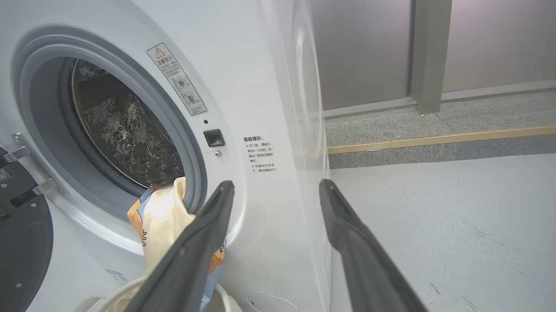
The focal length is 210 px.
Need to know if the raised kerb at pixel (434, 140) is further from the camera than the point at (257, 15).
[a] No
[b] Yes
Answer:
[b]
Which one is more in the foreground, the point at (425, 222) or the point at (199, 187)?
[a] the point at (425, 222)
[b] the point at (199, 187)
Answer:
[b]
depth of the point at (488, 56)
[a] 496 millimeters
[b] 907 millimeters
[c] 149 millimeters
[d] 272 millimeters
Answer:
[b]
